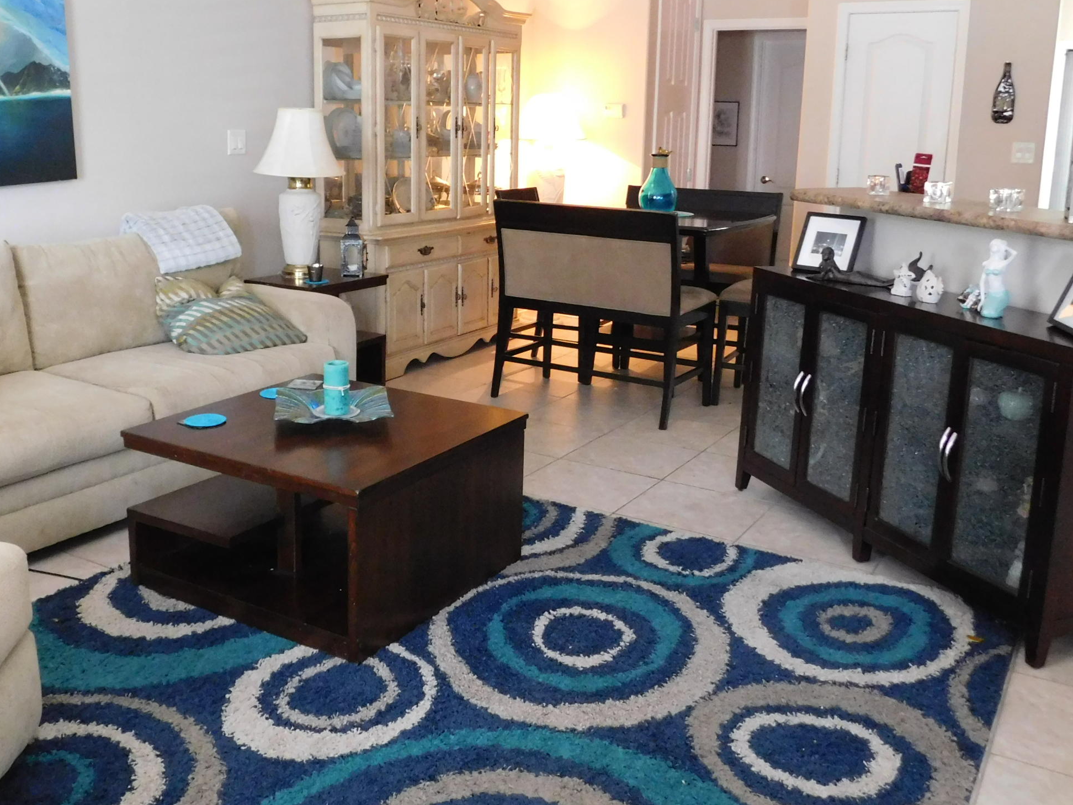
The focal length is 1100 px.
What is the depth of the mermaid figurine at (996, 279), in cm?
324.6
